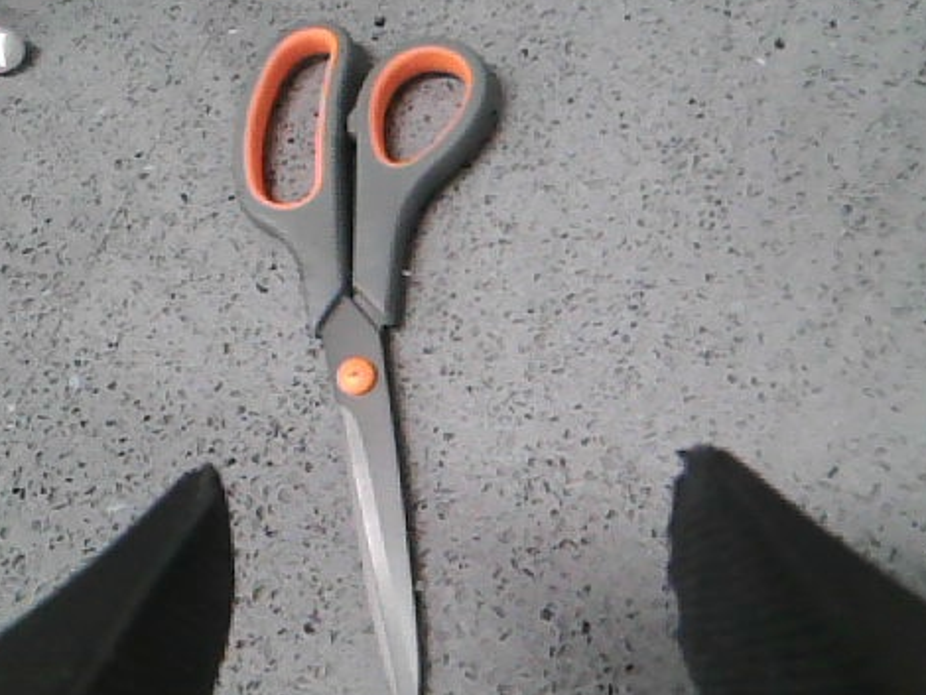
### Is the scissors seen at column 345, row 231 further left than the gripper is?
yes

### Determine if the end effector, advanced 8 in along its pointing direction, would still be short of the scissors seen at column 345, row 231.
no

